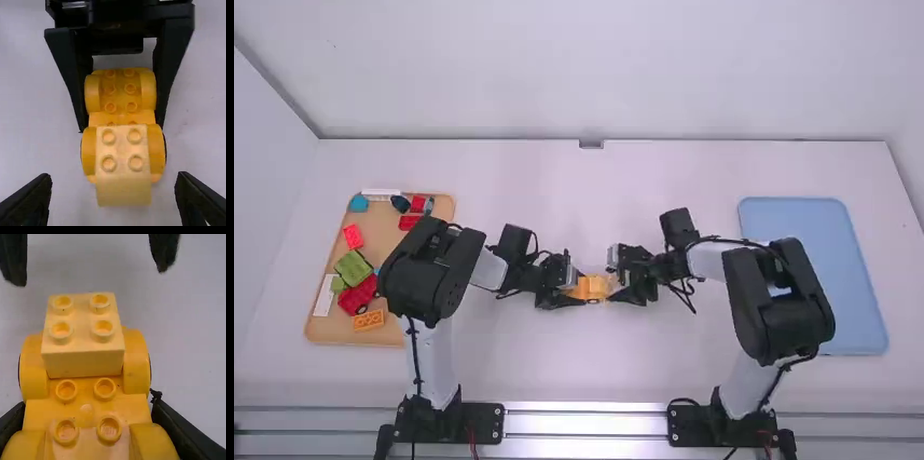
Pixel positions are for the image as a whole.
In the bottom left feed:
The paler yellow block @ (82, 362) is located 30 millimeters from the end effector's fingertips.
